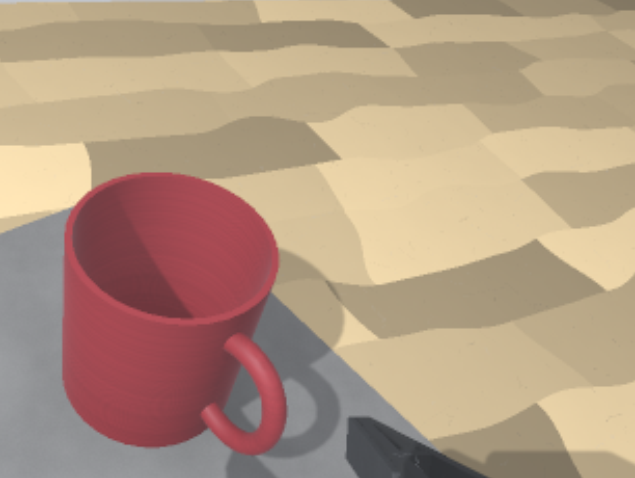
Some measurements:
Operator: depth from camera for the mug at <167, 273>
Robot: 317 mm.
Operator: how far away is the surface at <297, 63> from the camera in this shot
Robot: 609 mm.
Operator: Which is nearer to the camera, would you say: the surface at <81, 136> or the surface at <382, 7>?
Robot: The surface at <81, 136>.
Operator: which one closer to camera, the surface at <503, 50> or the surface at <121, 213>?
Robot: The surface at <121, 213>.
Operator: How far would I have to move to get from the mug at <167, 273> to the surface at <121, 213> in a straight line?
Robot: 53 mm.
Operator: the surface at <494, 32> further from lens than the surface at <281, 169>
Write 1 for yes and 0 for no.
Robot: 1
